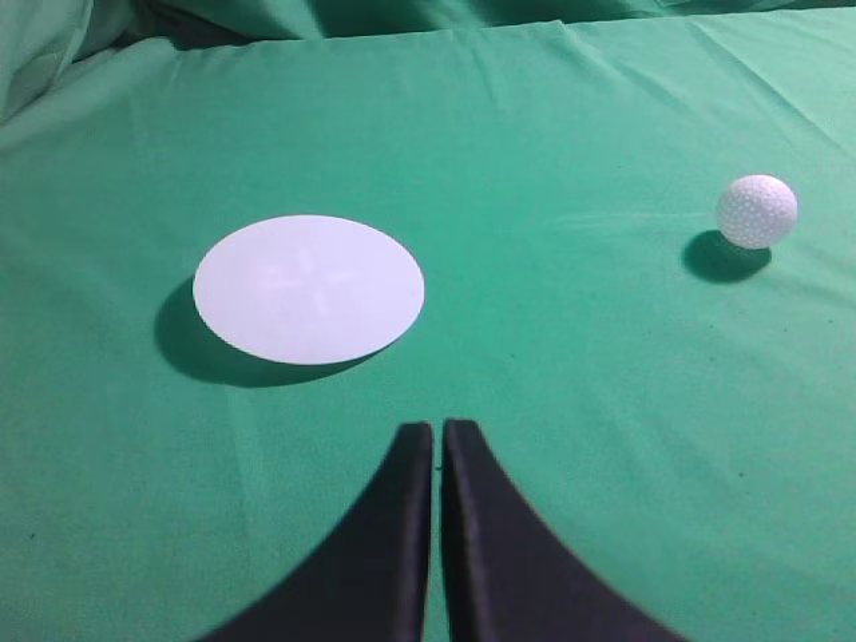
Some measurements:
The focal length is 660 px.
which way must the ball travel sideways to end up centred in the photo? left
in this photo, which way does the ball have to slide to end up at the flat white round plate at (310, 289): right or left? left
